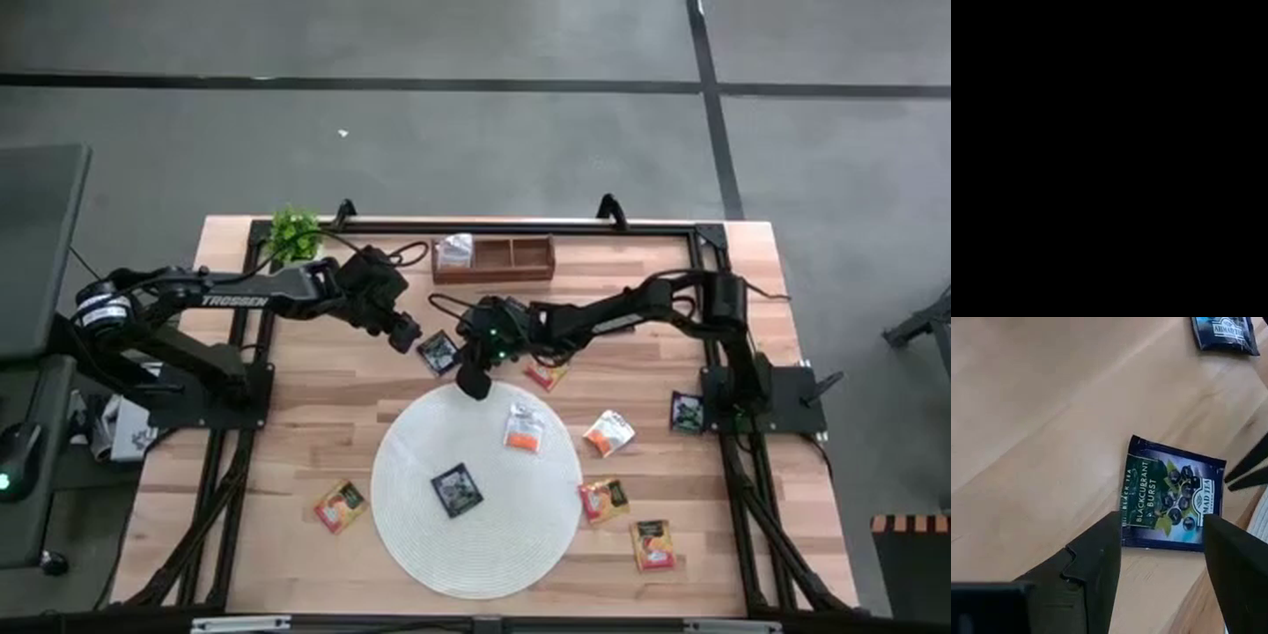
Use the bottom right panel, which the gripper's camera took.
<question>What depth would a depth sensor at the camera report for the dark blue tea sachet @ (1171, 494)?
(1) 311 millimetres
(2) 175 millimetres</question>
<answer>2</answer>
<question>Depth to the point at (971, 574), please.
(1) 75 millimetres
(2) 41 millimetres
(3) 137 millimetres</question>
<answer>3</answer>
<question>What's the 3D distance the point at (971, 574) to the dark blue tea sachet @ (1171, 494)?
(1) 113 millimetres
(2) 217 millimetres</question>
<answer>1</answer>
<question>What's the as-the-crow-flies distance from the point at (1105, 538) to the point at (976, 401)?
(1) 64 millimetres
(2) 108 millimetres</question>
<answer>2</answer>
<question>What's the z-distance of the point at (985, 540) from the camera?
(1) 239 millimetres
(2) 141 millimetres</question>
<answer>2</answer>
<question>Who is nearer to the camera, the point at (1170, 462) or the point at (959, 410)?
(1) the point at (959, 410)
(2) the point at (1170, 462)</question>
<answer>1</answer>
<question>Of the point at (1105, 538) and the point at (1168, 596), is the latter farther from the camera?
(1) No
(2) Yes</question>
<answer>2</answer>
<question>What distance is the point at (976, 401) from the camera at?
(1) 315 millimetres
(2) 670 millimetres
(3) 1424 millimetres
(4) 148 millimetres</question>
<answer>4</answer>
